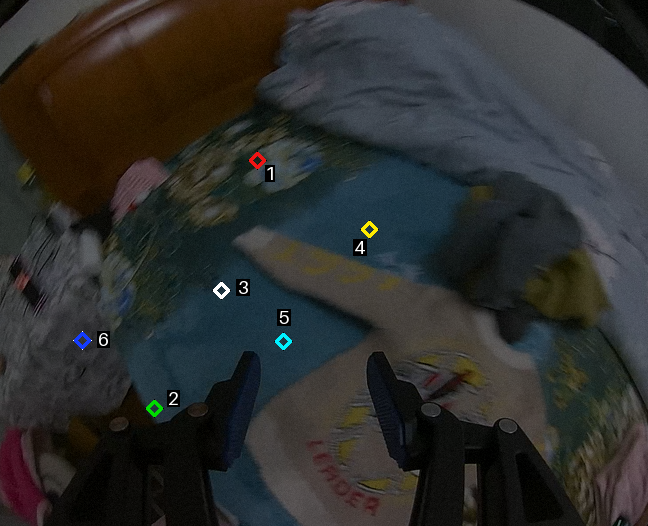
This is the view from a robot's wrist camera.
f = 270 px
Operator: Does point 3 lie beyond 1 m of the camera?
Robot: no
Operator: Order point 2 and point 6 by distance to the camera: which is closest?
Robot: point 2
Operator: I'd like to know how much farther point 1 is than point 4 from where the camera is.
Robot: 0.135 m
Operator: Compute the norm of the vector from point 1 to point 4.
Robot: 0.351 m
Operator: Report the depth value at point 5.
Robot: 0.418 m
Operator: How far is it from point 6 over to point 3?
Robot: 0.410 m
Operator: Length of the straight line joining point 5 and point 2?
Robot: 0.279 m
